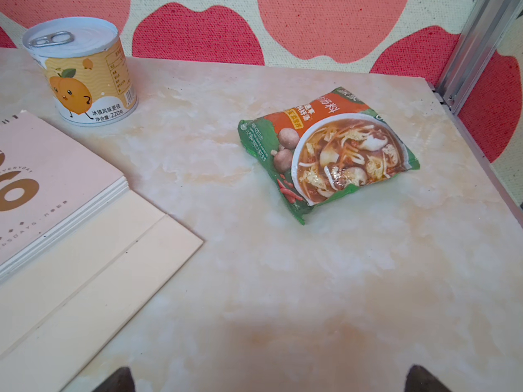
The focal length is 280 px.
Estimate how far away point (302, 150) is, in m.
0.211
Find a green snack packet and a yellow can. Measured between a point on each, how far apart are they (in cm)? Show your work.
Green snack packet: pixel (328, 148), depth ≈ 21.3 cm
Yellow can: pixel (74, 47), depth ≈ 23.5 cm
Offset across the image ≈ 22.5 cm
Depth offset = 23.5 - 21.3 = 2.2 cm
Total distance = √(offset across the image² + depth offset²) = √(22.5² + 2.2²) = 22.6 cm
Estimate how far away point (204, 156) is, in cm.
25.9
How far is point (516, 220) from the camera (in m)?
0.239
